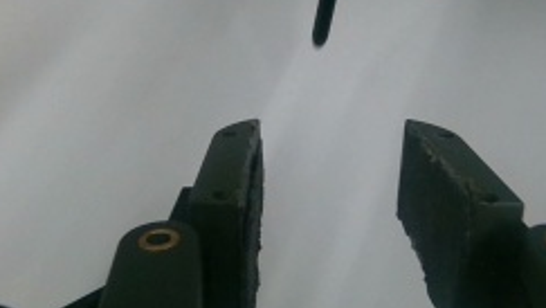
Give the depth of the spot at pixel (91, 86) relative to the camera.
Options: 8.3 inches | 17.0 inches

8.3 inches

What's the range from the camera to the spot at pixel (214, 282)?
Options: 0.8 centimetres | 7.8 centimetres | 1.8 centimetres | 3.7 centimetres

7.8 centimetres

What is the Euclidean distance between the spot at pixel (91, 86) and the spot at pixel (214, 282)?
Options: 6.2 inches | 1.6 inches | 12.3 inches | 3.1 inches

6.2 inches

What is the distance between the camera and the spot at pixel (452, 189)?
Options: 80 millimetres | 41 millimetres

80 millimetres

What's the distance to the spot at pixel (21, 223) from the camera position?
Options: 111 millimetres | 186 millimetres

186 millimetres

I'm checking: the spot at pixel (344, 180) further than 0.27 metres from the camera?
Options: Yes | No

No

